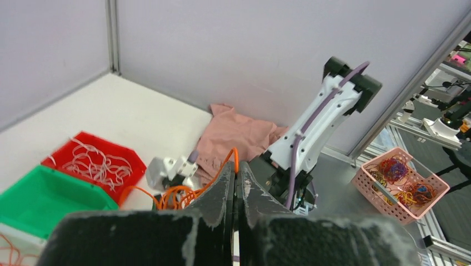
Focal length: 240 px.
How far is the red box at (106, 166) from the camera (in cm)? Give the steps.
True size: about 18.3 cm
Edges: (64, 145), (136, 182)
Apparent size = sqrt((136 - 64)^2 + (182 - 145)^2) = 81 px
Depth = focal length * true size / apparent size = 240 * 18.3 / 81 = 54.2 cm
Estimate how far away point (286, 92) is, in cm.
86.6
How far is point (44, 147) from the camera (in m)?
0.61
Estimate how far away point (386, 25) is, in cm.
66.9
